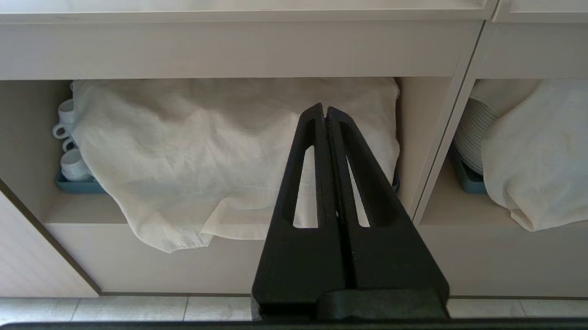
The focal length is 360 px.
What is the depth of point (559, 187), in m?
0.77
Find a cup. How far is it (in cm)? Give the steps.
Pixel: (75, 170)
Endpoints: (66, 151), (80, 181)
Size in the image = √((80 - 66)² + (181 - 151)²) = 33 px
True size ≈ 7.7 cm
Depth = focal length × true size / size in the image = 360 × 7.7 / 33 = 84.0 cm
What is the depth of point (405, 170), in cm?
77.0
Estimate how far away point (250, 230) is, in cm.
79.8
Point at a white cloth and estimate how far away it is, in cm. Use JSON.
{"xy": [184, 139], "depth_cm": 76.6}
